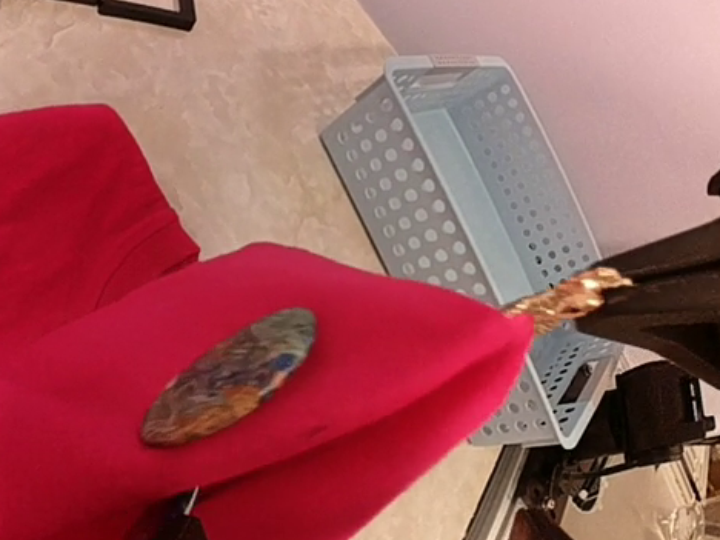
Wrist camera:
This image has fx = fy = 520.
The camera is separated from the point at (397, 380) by 10 cm.
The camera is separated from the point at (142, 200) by 27 cm.
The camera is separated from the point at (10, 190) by 22 cm.
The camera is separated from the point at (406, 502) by 34 cm.
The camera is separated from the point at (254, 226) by 33 cm.
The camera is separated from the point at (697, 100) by 44 cm.
